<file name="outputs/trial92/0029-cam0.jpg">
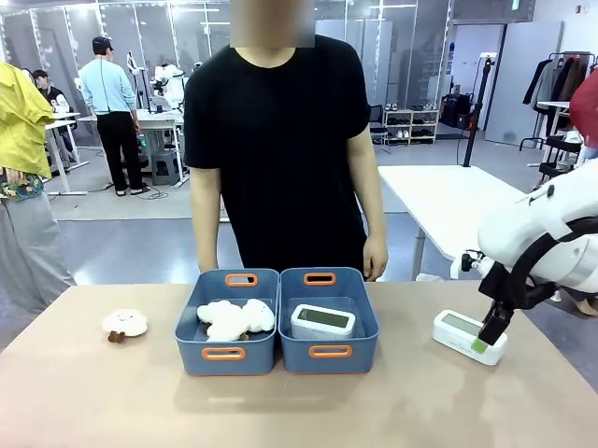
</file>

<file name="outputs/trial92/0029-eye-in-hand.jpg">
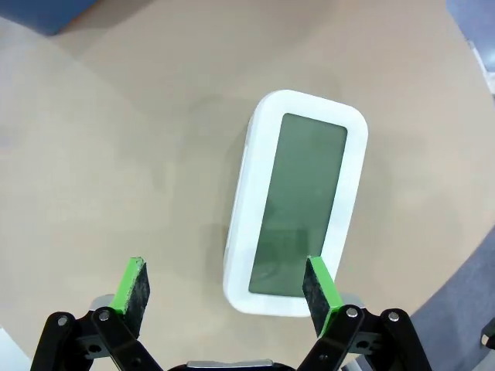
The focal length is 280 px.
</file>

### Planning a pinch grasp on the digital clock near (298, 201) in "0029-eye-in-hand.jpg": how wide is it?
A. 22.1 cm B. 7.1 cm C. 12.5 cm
B.

